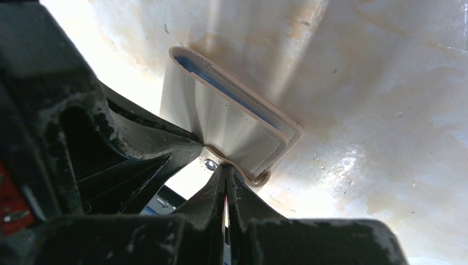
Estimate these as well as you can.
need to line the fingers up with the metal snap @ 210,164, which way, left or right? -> left
